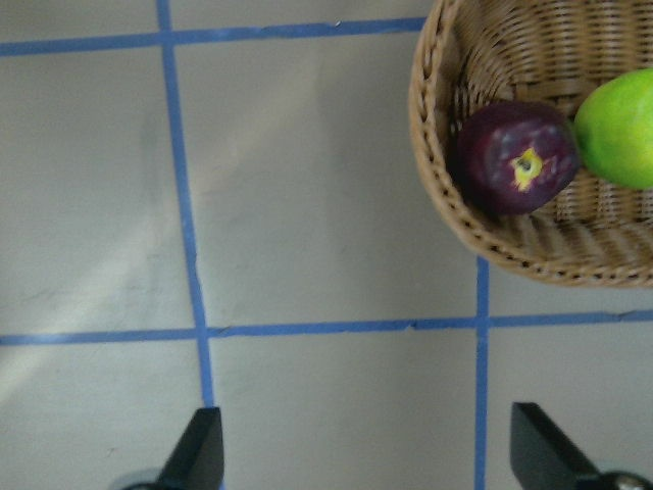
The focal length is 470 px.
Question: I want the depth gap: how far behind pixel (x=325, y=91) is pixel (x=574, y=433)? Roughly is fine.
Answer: 5 centimeters.

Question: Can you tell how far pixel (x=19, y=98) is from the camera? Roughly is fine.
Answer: 36 centimeters.

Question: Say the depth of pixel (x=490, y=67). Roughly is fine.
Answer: 35 centimeters.

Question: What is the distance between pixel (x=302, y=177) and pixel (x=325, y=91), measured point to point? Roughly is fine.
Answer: 7 centimeters.

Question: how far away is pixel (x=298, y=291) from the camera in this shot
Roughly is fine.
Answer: 39 centimeters.

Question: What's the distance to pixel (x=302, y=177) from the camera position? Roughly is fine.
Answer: 37 centimeters.

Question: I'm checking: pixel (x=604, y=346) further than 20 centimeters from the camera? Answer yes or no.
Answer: Yes.

